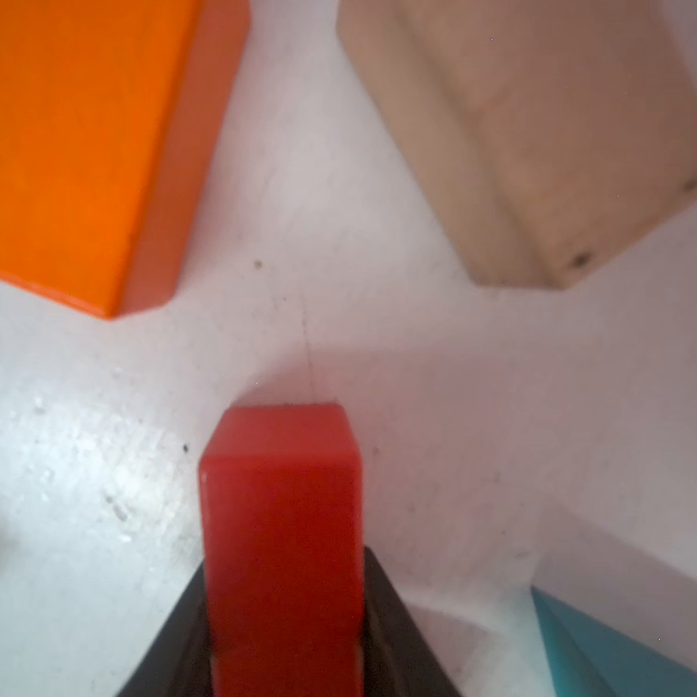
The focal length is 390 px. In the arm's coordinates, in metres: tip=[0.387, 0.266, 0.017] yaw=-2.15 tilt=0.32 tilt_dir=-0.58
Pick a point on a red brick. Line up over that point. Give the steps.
Red brick: pixel (280, 512)
Where the gripper would land: (297, 571)
Gap right in the image ≈ -0.003 m
Gap up in the image ≈ 0.029 m
Image right, in the arm's axes = (cos(yaw), sin(yaw)) = (cos(-2.15), sin(-2.15)) = (-0.547, -0.837)
Image up, in the arm's axes = (-sin(yaw), cos(yaw)) = (0.837, -0.547)
Move = gap right × image right + gap up × image up = -0.003 × (-0.547, -0.837) + 0.029 × (0.837, -0.547) = (0.026, -0.013) m
Target = tip + move = (0.387, 0.266) + (0.026, -0.013) = (0.413, 0.253) m
Distance to move = √(0.026² + (-0.013)²) = 0.029 m
Lined up before moving (within 0.02 m)? 0.029 ≥ 0.02, so no
